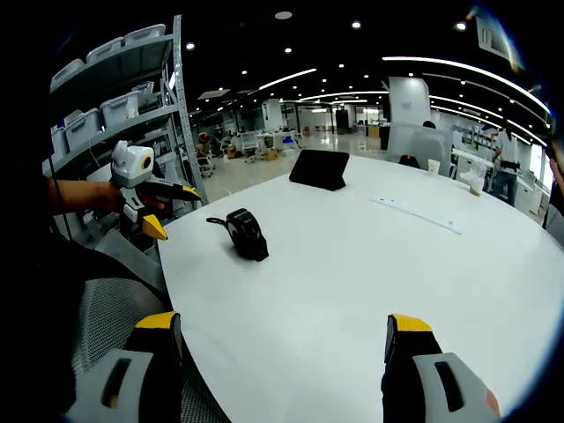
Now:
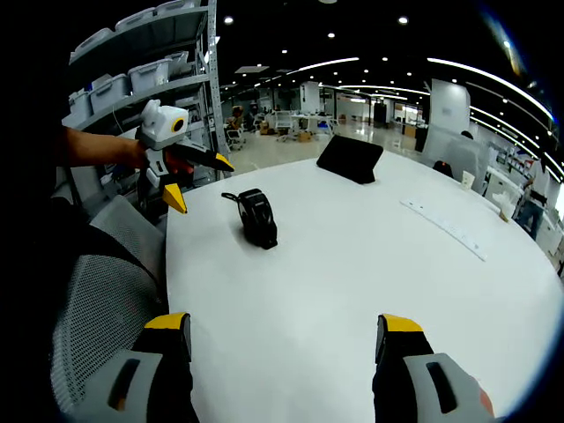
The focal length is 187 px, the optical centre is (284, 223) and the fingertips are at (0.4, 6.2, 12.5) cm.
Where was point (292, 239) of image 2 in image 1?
[280, 249]
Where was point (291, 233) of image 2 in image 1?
[278, 245]
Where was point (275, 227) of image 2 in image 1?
[264, 240]
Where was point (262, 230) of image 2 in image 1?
[253, 244]
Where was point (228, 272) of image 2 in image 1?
[229, 287]
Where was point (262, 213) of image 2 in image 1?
[251, 229]
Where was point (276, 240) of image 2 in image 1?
[267, 251]
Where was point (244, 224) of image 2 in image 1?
[235, 242]
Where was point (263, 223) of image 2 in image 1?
[253, 237]
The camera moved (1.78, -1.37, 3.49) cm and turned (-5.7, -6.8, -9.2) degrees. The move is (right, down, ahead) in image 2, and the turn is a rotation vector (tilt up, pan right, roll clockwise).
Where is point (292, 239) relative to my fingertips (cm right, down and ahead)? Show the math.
Same point in image 1: (280, 249)
Lens distortion: small
With the camera's turn undone = (280, 249) rotated by (5.7, 6.8, 9.2) degrees = (300, 231)
Shift in x = 300 − 292 = 8 px, too small to triangulate
Estimated depth ≈ 34.4 cm
Right of the camera ≈ 1.4 cm
Down from the camera ≈ 2.8 cm
Offset = (right, down, depth) − fingertips = (1.4, 2.8, 34.4) − (0.4, 6.2, 12.5) = (1.0, -3.4, 21.9) cm
Between the fingers? no
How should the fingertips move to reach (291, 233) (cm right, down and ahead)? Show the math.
Same point in image 1: (278, 245)
Lens distortion: small
With the camera's turn undone = (278, 245) rotated by (5.7, 6.8, 9.2) degrees = (298, 227)
Shift in x = 298 − 291 = 7 px, too small to triangulate
Estimated depth ≈ 35.7 cm
Right of the camera = (x − centre x) × depth ÷ focal length = (291 − 284) × 35.7 ÷ 187 = 1.3 cm
Down from the camera = (y − centre y) × depth ÷ focal length = (233 − 223) × 35.7 ÷ 187 = 1.9 cm
Offset = (right, down, depth) − fingertips = (1.3, 1.9, 35.7) − (0.4, 6.2, 12.5) = (0.9, -4.3, 23.2) cm
Between the fingers? no
